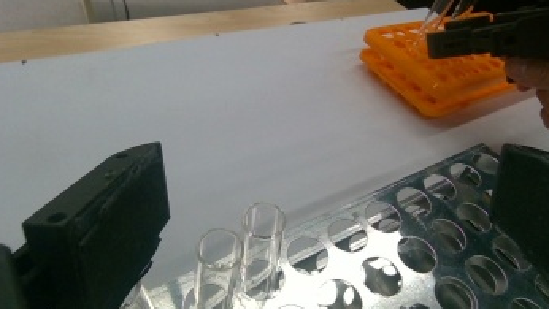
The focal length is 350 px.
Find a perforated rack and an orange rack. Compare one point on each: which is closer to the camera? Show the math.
Perforated rack: pixel (402, 268), depth ~ 22.5 cm
Orange rack: pixel (440, 84), depth ~ 32.9 cm
Comparison: 22.5 < 32.9
Closer to the camera: perforated rack
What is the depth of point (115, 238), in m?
0.069
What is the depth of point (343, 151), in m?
0.311
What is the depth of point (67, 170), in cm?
24.9
